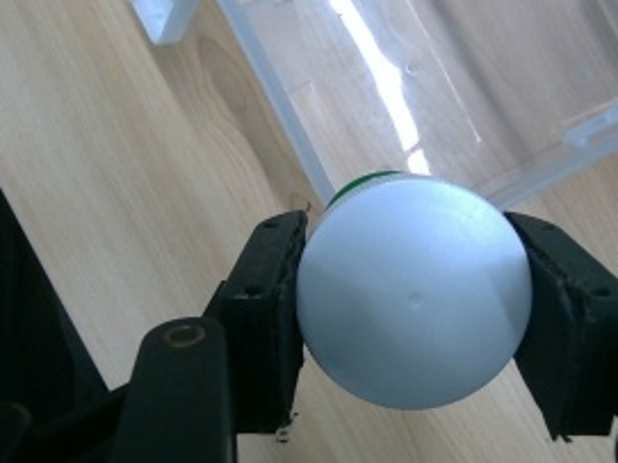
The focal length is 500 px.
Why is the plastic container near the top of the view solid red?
The plastic container isn't red; it is clear and see-through.
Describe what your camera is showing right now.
Black gripper fingers are around an object with a round, pale grey-blue top, above a light wood-grain surface with a clear plastic container nearby.
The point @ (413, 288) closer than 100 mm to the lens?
yes
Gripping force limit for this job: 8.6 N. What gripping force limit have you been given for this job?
8.6 N
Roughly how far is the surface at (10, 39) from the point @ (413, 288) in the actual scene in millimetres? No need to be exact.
292 mm
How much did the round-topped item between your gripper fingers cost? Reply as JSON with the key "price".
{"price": "can't tell from the photo"}
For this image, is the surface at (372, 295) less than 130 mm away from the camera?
yes
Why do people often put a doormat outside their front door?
It lets people wipe dirt and water off their shoes before going inside.
